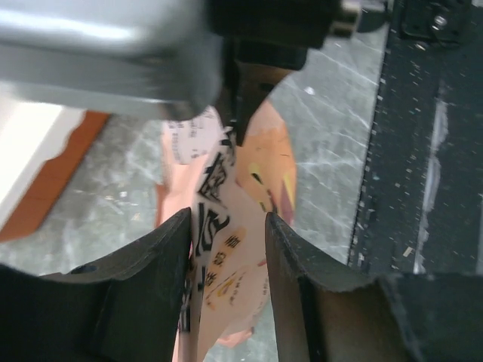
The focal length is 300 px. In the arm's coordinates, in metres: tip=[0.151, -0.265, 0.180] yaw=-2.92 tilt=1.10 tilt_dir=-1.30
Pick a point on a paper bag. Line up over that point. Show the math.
Paper bag: pixel (230, 184)
Spot straight below the gripper: (233, 221)
Error right in the image ~ -0.003 m
Error up in the image ~ 0.022 m
Image right, in the arm's axes = (cos(yaw), sin(yaw)) = (cos(-2.92), sin(-2.92)) = (-0.976, -0.220)
Image up, in the arm's axes = (-sin(yaw), cos(yaw)) = (0.220, -0.976)
Move = error right * image right + error up * image up = -0.003 * (-0.976, -0.220) + 0.022 * (0.220, -0.976) = (0.008, -0.021) m
Target = tip + move = (0.151, -0.265) + (0.008, -0.021) = (0.159, -0.286) m
Length of the move = sqrt(0.008**2 + (-0.021)**2) = 0.022 m
Lined up already (within 0.02 m)? 0.022 >= 0.02, so no
